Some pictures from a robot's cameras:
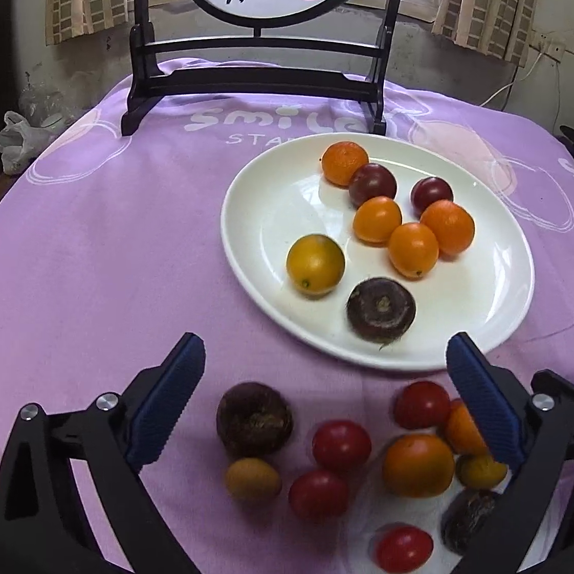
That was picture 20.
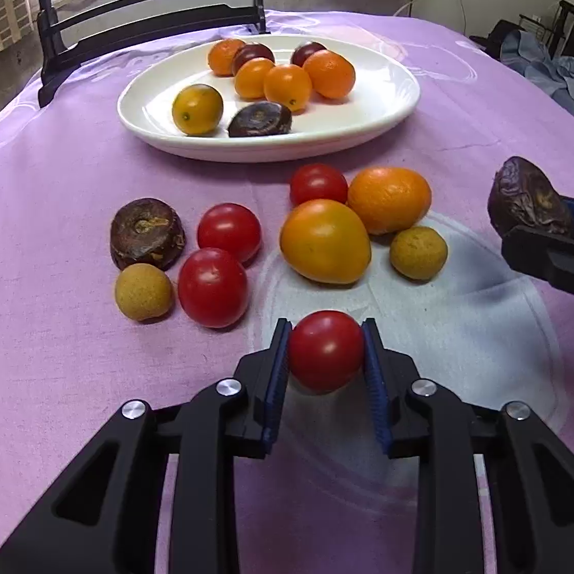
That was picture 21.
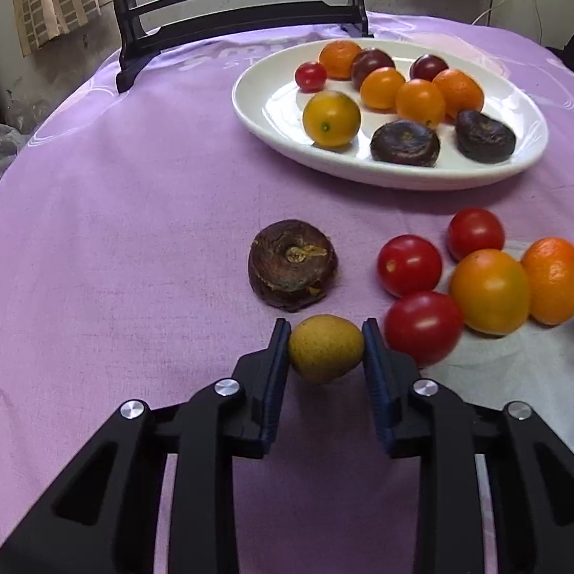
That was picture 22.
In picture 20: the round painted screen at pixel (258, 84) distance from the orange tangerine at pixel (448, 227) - 33.0 centimeters
